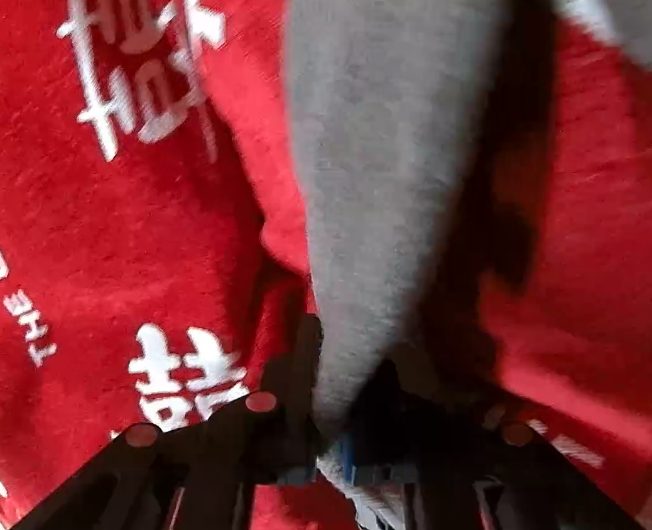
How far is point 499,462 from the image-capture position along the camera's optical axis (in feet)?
0.215

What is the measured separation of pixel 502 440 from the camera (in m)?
0.070

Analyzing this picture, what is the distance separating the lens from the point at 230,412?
85 millimetres

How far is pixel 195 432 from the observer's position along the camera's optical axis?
0.080m

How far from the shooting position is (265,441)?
85 millimetres

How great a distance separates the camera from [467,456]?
0.069 m

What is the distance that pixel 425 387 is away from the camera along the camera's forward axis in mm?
95

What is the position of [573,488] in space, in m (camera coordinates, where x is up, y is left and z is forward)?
(-0.045, -0.047, 0.054)

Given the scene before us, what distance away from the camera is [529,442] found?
2.68 inches

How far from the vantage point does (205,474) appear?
67mm

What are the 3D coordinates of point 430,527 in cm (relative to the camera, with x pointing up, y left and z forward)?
(-4.7, -1.8, 5.5)
